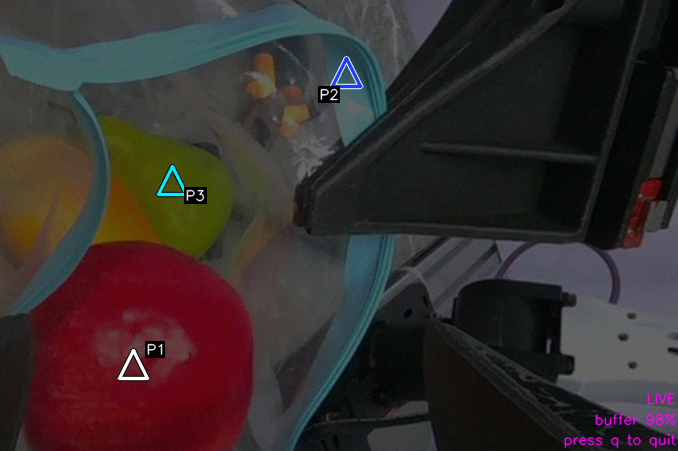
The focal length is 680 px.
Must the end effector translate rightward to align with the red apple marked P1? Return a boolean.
False

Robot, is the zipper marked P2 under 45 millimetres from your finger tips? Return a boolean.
False

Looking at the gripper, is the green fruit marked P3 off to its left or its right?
Left

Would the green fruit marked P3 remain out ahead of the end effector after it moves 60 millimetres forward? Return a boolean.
True

